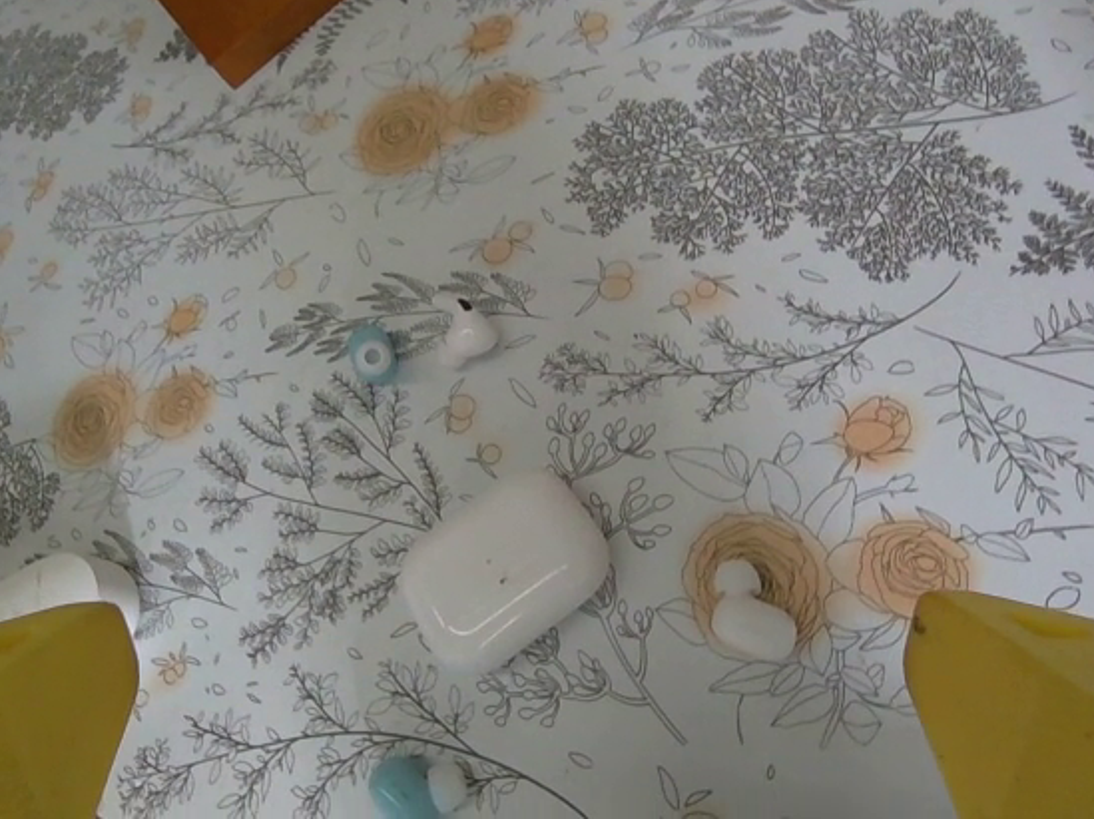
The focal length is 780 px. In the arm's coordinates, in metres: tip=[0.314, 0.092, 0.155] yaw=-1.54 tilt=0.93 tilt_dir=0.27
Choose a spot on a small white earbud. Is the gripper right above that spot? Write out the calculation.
Small white earbud: at (748, 624)
Spot straight below the gripper: (677, 681)
Gap right in the picture ~ 0.021 m
Gap up in the picture ~ 0.012 m
Picture right, in the arm's axes = (cos(yaw), sin(yaw)) = (cos(-1.54), sin(-1.54)) = (0.031, -1.000)
Picture up, in the arm's axes = (-sin(yaw), cos(yaw)) = (1.000, 0.031)
Move = gap right * picture right + gap up * picture up = 0.021 * (0.031, -1.000) + 0.012 * (1.000, 0.031) = (0.013, -0.021) m
Target = tip + move = (0.314, 0.092) + (0.013, -0.021) = (0.327, 0.071) m
Distance to move = sqrt(0.013**2 + (-0.021)**2) = 0.025 m
Lined up (within 0.02 m)? 0.025 >= 0.02, so no
